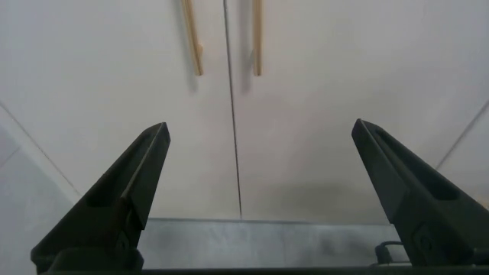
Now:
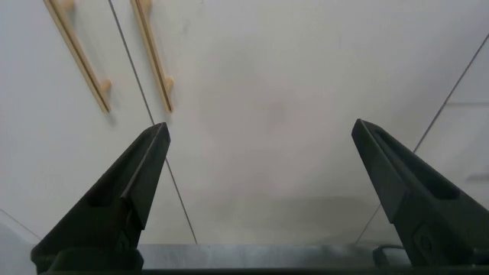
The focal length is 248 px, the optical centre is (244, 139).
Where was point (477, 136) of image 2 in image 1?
out of view
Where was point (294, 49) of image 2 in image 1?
[390, 22]
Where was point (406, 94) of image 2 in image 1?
[477, 66]
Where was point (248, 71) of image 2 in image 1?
[345, 42]
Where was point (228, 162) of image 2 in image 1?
[301, 131]
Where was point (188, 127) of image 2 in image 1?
[275, 96]
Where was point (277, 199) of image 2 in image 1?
[334, 171]
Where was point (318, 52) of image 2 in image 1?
[410, 25]
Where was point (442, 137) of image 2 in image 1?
out of view
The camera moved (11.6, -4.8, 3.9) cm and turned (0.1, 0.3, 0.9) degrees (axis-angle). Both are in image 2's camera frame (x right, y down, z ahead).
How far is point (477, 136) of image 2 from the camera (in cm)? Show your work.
In image 1: out of view, so can't triangulate
Depth by eye ≈ 33.9 cm
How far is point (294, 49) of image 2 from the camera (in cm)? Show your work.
In image 1: (390, 22)
Lens distortion: small
Without the rotation = (390, 22) rotated by (-0.1, -0.3, -0.9) degrees = (386, 21)
Parallax in x = 386 - 294 = 92 px
Pixels from centre = 386 - 244 = 142 px
Depth = (focal length × move right - pixels from centre × move ahead) / parallax = (248 × 11.6 - 142 × 3.9) / 92 = (2876.8 - 553.8) / 92 = 2323 / 92 = 25.2 cm
